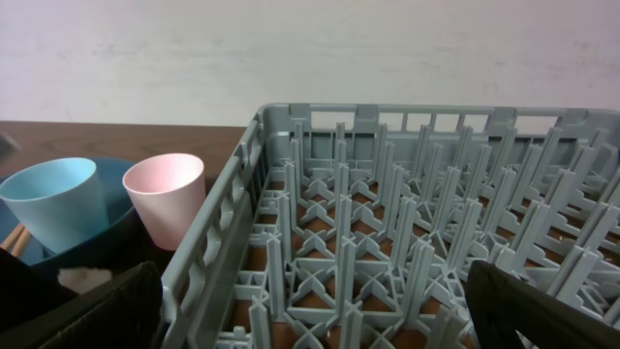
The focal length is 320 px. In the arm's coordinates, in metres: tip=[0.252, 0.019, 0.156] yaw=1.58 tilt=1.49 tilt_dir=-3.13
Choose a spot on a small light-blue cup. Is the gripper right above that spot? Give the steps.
Small light-blue cup: at (44, 182)
Where the gripper would land: below the picture
Gap right in the picture ≈ -0.268 m
Gap up in the picture ≈ 0.198 m
Picture right, in the arm's axes = (cos(yaw), sin(yaw)) = (cos(1.58), sin(1.58)) = (-0.009, 1.000)
Picture up, in the arm's axes = (-sin(yaw), cos(yaw)) = (-1.000, -0.009)
Move = gap right × picture right + gap up × picture up = -0.268 × (-0.009, 1.000) + 0.198 × (-1.000, -0.009) = (-0.196, -0.270) m
Target = tip + move = (0.252, 0.019) + (-0.196, -0.270) = (0.056, -0.251) m
Distance to move = √((-0.196)² + (-0.270)²) = 0.334 m
Lined up (within 0.02 m)? 0.334 ≥ 0.02, so no
